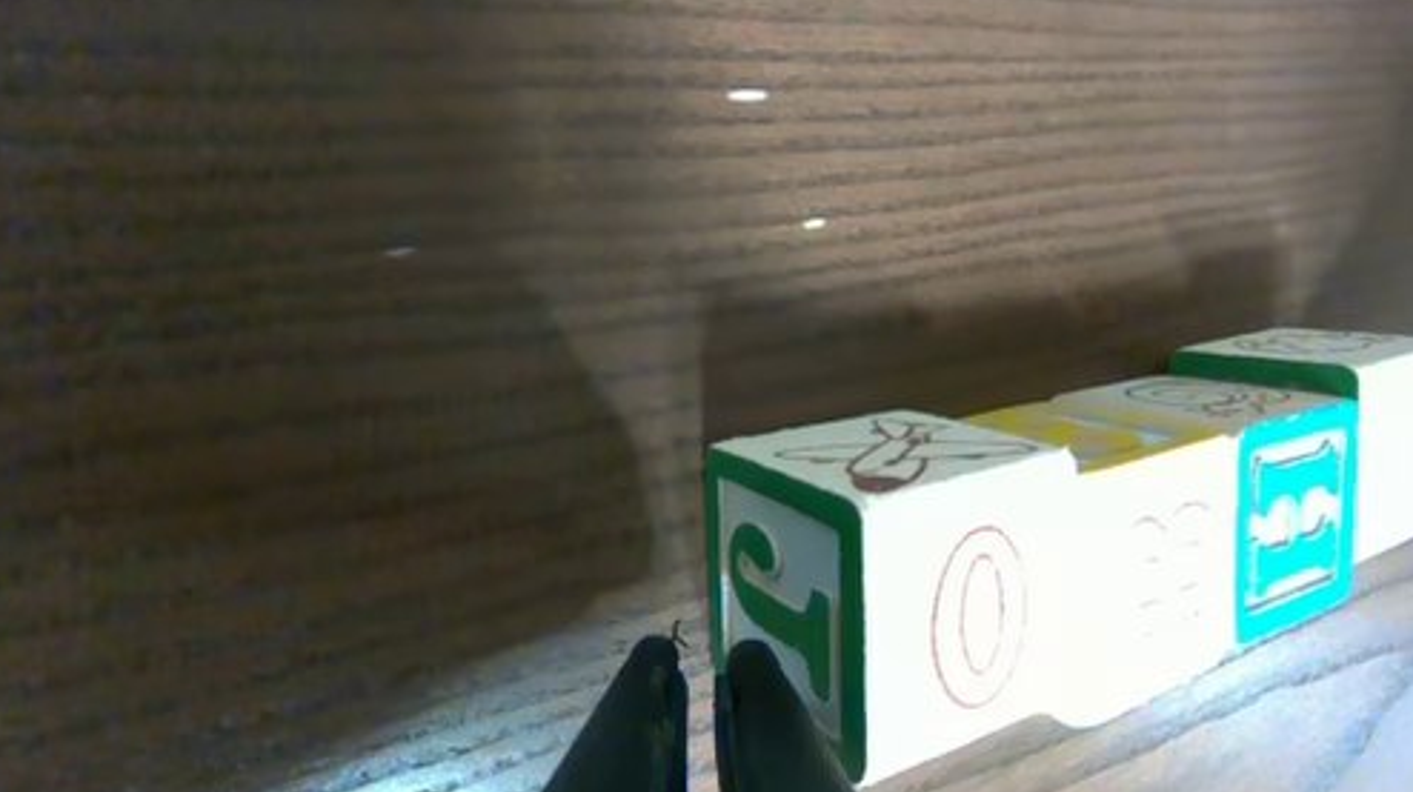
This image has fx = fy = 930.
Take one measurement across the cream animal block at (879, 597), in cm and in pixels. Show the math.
Physical span: about 3.9 cm
Opposite edges: (710, 597), (1059, 597)
Span in pixels = 1059 - 710 = 349 px
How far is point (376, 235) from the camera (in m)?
0.091
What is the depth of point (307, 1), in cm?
8.6
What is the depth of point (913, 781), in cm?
13.6
